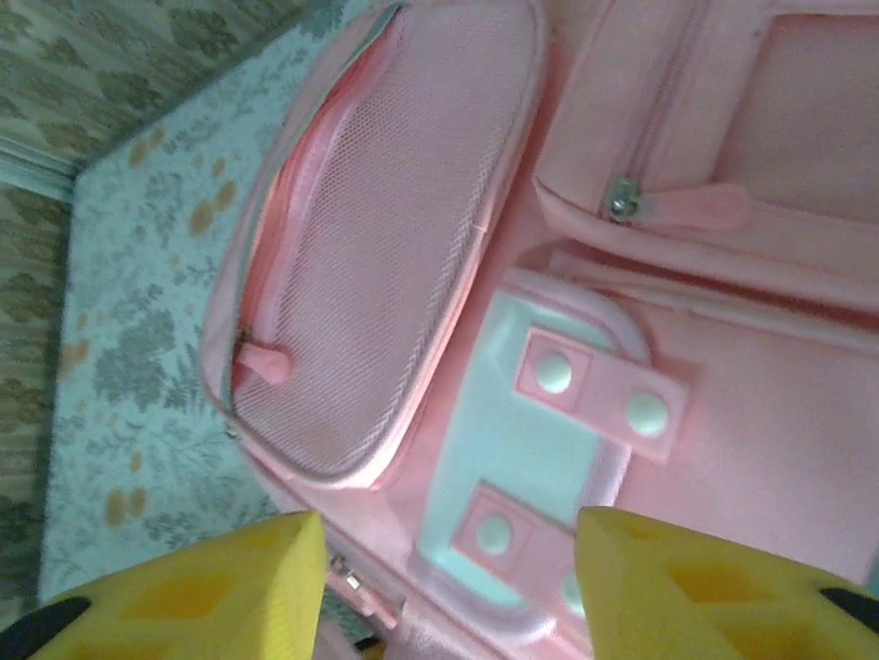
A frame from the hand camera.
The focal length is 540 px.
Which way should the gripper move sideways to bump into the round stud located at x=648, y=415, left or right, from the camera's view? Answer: right
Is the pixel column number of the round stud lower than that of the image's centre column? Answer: no
